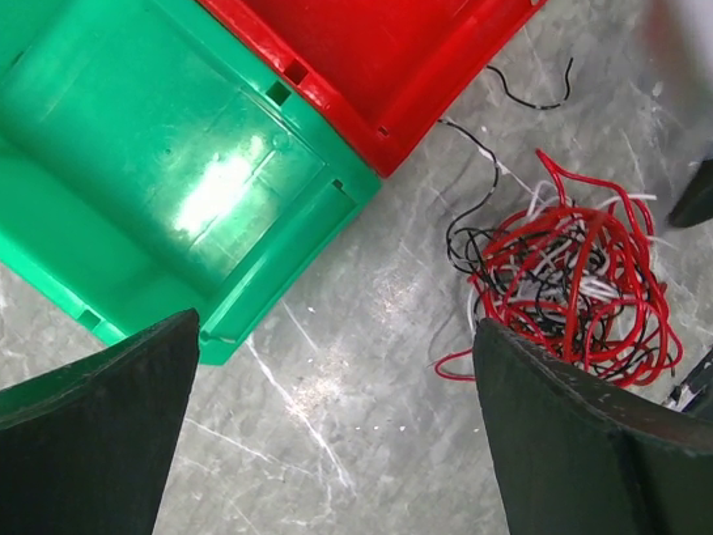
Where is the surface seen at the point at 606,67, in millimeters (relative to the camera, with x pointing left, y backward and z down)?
(-131, -267, -105)

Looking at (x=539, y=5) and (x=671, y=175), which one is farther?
(x=671, y=175)

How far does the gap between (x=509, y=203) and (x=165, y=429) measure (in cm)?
21.4

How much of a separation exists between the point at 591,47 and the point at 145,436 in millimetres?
273

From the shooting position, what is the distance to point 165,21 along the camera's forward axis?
0.246m

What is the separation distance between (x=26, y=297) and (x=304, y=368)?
15.3cm

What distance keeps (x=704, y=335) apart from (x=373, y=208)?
21.2 centimetres

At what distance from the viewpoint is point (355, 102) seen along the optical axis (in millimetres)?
260

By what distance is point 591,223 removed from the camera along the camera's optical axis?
23.7cm

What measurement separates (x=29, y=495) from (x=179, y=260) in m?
0.205

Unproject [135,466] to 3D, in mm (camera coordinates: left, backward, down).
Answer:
(47, -108, 42)

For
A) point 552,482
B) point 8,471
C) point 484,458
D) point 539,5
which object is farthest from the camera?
point 484,458

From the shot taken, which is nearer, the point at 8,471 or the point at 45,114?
the point at 8,471

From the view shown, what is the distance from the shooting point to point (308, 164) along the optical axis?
263 millimetres

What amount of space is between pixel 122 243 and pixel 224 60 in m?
0.118

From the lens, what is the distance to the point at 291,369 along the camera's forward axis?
11.34 inches

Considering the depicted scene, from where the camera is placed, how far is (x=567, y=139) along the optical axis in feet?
0.896

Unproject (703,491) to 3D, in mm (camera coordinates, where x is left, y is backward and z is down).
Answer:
(-35, -52, 23)

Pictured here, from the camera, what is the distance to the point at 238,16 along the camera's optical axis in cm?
17.8

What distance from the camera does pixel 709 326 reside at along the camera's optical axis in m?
0.301

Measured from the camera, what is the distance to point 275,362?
287 mm

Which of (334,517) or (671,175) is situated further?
(334,517)

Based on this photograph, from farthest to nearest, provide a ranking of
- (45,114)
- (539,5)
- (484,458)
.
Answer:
(484,458)
(45,114)
(539,5)
